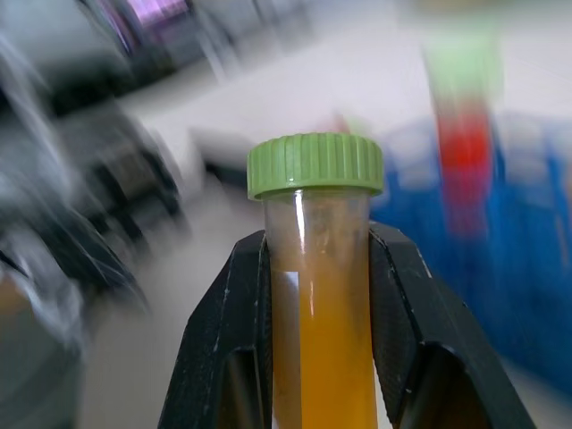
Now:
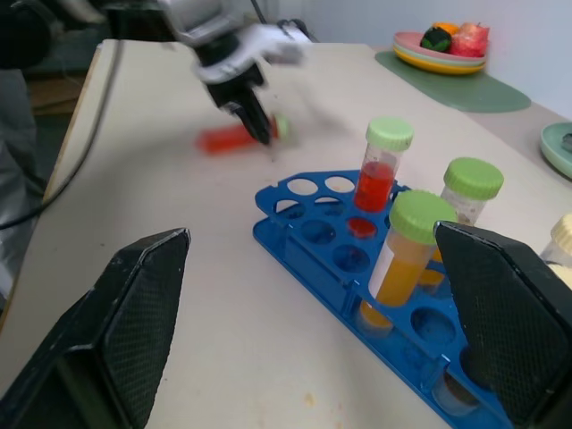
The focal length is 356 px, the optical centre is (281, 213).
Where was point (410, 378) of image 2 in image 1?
out of view
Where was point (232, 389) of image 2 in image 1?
out of view
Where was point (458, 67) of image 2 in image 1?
out of view
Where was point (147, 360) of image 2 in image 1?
on the gripper
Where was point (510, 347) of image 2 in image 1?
on the gripper
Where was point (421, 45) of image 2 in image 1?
out of view
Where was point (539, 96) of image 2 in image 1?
out of view
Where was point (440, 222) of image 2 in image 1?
on the gripper
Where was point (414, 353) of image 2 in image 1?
out of view
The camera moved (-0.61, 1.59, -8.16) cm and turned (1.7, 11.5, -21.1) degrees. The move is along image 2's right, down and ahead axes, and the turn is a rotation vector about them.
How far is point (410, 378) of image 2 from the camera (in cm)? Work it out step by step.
Match in image 1: out of view, so can't triangulate
Estimated depth ~ 23.3 cm
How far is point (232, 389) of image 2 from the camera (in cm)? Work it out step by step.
Match in image 1: out of view, so can't triangulate
Estimated depth ~ 22.8 cm
